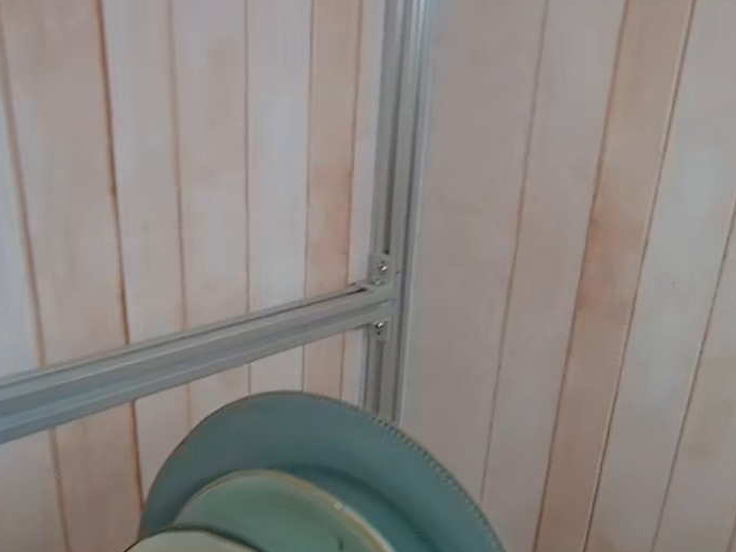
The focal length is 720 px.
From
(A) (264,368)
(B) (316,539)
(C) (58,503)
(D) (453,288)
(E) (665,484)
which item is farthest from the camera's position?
(D) (453,288)

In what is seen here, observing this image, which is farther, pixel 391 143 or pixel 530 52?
pixel 391 143

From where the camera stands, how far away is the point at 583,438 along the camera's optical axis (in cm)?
68.7

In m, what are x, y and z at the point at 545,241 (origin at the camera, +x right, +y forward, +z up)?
(0.172, 0.686, 0.028)

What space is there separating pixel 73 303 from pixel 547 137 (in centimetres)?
42.0

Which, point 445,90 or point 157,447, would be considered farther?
point 445,90

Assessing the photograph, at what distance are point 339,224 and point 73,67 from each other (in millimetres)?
280

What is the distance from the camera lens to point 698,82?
22.87 inches

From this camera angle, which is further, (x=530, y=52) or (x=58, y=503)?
(x=530, y=52)

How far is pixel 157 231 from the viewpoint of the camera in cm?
60.6

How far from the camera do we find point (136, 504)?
0.635 meters

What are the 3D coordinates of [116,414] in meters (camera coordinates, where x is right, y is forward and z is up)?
(-0.201, 0.607, -0.109)

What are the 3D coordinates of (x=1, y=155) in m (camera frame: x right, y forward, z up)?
(-0.232, 0.516, 0.068)

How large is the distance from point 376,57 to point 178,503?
0.512m

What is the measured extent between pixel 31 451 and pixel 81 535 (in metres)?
0.087

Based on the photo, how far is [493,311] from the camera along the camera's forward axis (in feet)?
2.407

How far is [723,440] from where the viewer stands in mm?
595

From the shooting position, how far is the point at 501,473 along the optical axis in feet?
2.485

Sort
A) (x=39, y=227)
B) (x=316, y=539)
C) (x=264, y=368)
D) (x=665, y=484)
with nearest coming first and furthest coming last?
(x=316, y=539), (x=39, y=227), (x=665, y=484), (x=264, y=368)

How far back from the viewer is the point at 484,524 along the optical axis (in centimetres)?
22.9

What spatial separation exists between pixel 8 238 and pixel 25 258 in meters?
0.017

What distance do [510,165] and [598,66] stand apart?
0.378ft

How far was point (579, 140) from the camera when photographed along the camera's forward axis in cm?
65.2
